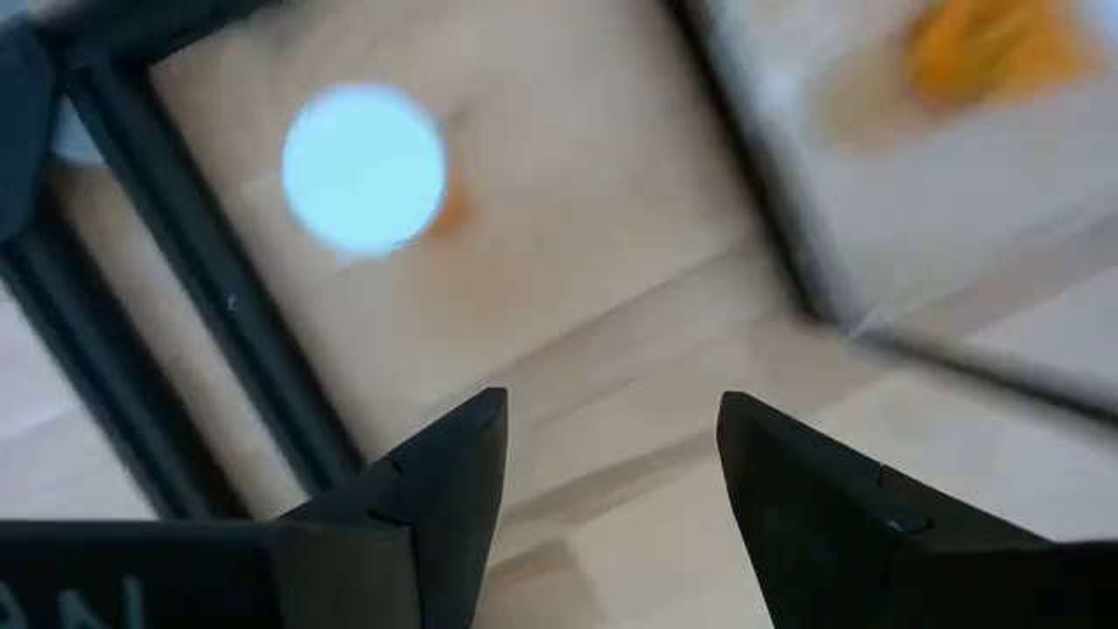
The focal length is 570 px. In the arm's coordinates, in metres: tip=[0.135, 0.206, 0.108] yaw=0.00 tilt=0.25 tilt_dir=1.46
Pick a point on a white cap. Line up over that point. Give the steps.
White cap: pixel (362, 151)
Where the gripper would land: (582, 336)
Error right in the image ≈ -0.064 m
Error up in the image ≈ 0.061 m
Image right, in the arm's axes = (cos(yaw), sin(yaw)) = (cos(0.00), sin(0.00)) = (1.000, 0.000)
Image up, in the arm's axes = (-sin(yaw), cos(yaw)) = (0.000, 1.000)
Move = error right × image right + error up × image up = -0.064 × (1.000, 0.000) + 0.061 × (0.000, 1.000) = (-0.064, 0.061) m
Goal = tip + move = (0.135, 0.206) + (-0.064, 0.061) = (0.071, 0.267) m
Length of the move = √((-0.064)² + 0.061²) = 0.088 m
Lined up before the move (within 0.02 m)? 0.088 ≥ 0.02, so no
